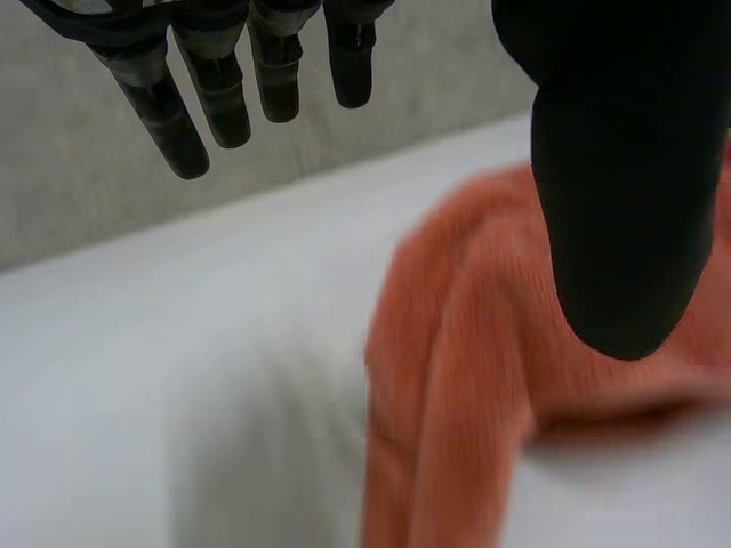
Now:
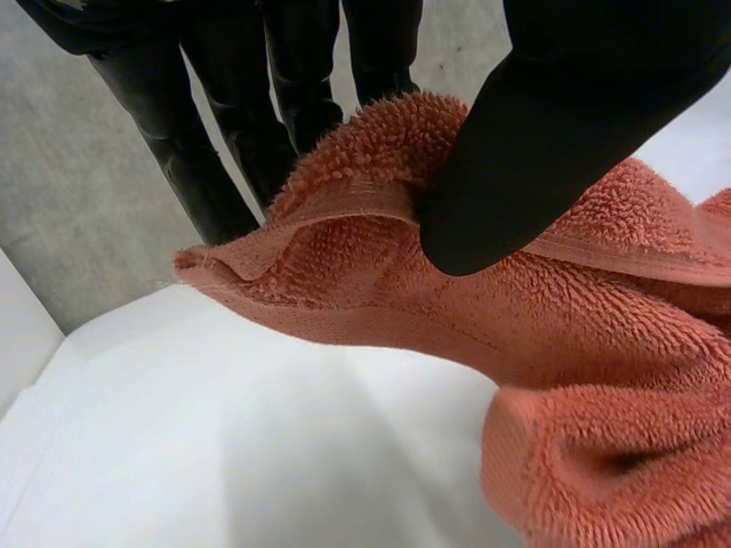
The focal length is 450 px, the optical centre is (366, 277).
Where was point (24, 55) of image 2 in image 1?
out of view
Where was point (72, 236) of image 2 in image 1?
out of view
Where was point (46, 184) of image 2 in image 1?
out of view
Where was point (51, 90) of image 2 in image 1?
out of view
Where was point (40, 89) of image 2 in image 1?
out of view
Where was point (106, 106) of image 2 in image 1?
out of view
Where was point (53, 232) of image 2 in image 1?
out of view
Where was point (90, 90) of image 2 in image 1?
out of view
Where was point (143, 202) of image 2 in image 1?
[15, 180]
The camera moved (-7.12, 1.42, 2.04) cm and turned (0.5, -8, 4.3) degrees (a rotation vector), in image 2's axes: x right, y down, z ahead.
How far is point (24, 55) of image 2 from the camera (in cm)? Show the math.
Same point in image 1: out of view, so can't triangulate
Depth by eye: about 52.2 cm
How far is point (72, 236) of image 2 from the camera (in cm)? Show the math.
Same point in image 1: out of view, so can't triangulate
Depth by eye: about 60.6 cm
